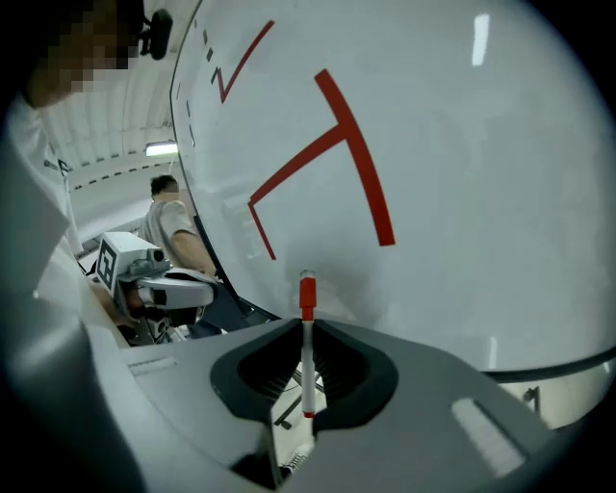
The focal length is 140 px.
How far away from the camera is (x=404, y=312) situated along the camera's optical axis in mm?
97

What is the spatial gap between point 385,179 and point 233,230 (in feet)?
0.808

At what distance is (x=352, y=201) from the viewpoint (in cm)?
9.1

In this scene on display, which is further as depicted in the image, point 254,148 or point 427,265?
point 254,148

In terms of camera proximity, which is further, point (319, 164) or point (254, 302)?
point (254, 302)

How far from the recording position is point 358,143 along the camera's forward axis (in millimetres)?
72

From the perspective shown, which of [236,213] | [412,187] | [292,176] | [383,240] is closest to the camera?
[412,187]

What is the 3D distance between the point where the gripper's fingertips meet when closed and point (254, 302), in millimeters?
298

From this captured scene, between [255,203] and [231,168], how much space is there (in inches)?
2.60

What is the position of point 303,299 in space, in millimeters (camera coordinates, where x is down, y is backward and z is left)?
(47, -120, 4)

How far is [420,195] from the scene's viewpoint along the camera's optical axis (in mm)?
64

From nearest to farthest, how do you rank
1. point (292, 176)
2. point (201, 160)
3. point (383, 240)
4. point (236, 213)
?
point (383, 240) → point (292, 176) → point (236, 213) → point (201, 160)

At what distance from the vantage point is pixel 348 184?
88mm

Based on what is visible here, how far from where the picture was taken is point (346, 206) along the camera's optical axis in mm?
96

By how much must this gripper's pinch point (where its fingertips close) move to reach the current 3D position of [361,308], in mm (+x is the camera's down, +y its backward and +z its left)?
(7, -19, -56)

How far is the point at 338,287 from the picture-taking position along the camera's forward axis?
13.3cm

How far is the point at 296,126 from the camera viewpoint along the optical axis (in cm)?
9.0

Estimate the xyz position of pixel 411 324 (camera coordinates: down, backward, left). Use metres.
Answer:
(0.065, -0.096, -0.085)

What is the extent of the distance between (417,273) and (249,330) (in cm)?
11.5

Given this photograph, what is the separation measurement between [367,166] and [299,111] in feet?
0.213

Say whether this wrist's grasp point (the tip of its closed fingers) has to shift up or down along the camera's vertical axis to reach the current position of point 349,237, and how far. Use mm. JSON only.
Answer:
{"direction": "up", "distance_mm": 59}

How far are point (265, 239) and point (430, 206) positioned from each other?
0.171 meters

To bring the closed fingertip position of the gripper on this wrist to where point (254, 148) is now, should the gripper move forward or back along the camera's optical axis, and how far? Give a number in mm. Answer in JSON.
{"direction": "forward", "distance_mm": 20}

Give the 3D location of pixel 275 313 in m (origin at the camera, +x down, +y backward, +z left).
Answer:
(0.142, -0.282, 0.069)

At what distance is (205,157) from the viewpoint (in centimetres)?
21.2

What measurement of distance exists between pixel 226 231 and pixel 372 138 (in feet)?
0.948

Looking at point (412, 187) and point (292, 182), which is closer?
point (412, 187)
